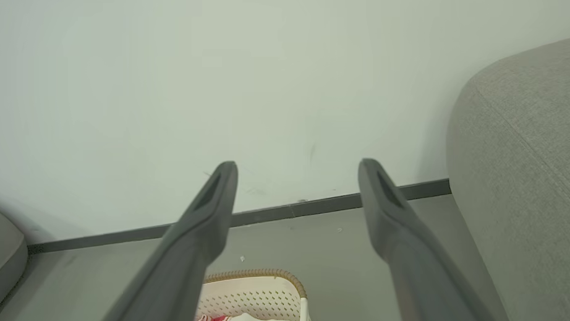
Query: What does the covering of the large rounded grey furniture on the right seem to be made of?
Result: Woven fabric
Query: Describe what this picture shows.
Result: Two dark gripper fingers point toward a white wall and grey floor, with a light perforated basket at the bottom and grey upholstered furniture at the sides.
Query: depth of the basket at pixel column 256, row 295
I need it in metres. Tell me briefly.
Result: Roughly 0.535 m from the viewpoint.
Query: Distance of the spot at column 523, row 198 from the lens? I need it in metres. Tell me briefly.
Result: 0.297 m or so.
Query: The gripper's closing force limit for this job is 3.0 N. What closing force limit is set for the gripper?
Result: The closing force limit is 3.0 N.
Query: Estimate the distance between the camera and the spot at column 305, row 51. I need it in metres. Tell me briefly.
Result: The depth is 0.531 m.
